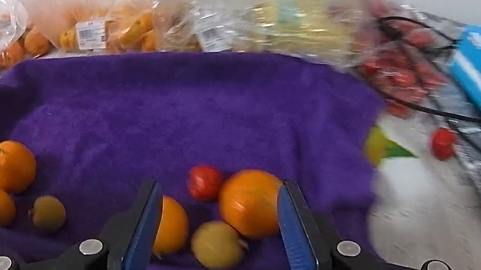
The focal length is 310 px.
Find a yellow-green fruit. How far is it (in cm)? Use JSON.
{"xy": [217, 244], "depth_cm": 16.0}
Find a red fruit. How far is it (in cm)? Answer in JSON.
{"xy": [205, 181], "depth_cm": 19.7}
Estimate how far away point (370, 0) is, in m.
0.350
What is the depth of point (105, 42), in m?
0.354
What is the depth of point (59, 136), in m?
0.266
